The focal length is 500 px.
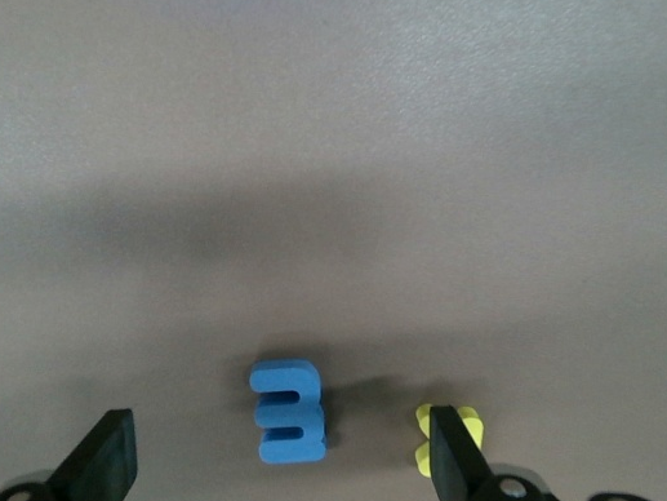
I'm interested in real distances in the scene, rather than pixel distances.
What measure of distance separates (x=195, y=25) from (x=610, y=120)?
0.138 meters

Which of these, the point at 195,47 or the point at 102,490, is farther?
the point at 195,47

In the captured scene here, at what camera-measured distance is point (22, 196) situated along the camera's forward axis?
16.8 centimetres

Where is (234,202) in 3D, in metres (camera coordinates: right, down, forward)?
(-0.034, -0.017, 0.168)

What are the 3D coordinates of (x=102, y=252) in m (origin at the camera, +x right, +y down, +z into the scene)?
(-0.081, 0.001, 0.172)

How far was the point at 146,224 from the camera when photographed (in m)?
0.170

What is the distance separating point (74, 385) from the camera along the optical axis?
7.23 inches

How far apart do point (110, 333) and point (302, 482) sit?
0.091m

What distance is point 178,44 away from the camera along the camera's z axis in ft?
0.516

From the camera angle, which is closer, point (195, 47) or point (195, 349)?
point (195, 47)

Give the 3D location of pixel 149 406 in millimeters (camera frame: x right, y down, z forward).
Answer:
(-69, 58, 185)

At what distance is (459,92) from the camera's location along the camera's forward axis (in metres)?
0.160

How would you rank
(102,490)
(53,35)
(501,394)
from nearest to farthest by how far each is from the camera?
(102,490)
(53,35)
(501,394)

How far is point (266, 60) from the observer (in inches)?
6.23

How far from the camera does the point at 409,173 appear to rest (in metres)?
0.166

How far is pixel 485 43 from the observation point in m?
0.157

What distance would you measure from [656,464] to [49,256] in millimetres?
233

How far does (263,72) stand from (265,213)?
46 millimetres

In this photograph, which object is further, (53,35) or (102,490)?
(53,35)

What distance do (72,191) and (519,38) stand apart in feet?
0.513

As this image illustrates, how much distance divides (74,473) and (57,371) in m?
0.081

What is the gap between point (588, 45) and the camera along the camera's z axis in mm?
157

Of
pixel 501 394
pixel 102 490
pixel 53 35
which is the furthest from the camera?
pixel 501 394
